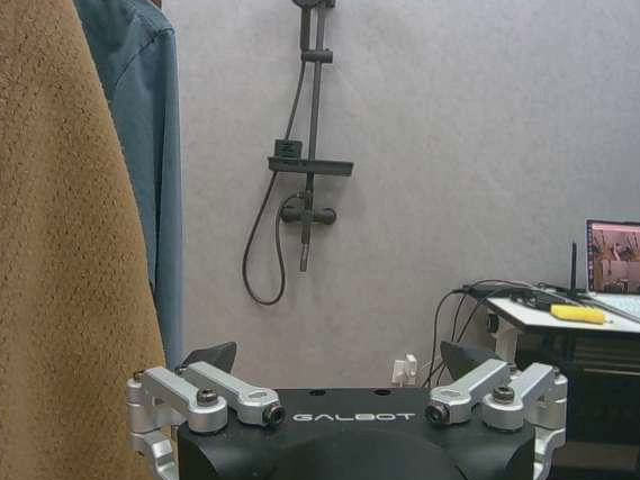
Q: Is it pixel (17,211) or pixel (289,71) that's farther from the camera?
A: Pixel (289,71).
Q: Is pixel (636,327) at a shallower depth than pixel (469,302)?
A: Yes.
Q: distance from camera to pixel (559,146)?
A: Approx. 4.6 feet.
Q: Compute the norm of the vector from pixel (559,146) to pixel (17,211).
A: Approx. 5.1 feet.
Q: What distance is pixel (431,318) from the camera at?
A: Approx. 4.7 feet.
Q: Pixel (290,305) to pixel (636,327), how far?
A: Approx. 3.2 feet.
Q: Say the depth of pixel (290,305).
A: Approx. 4.7 feet.
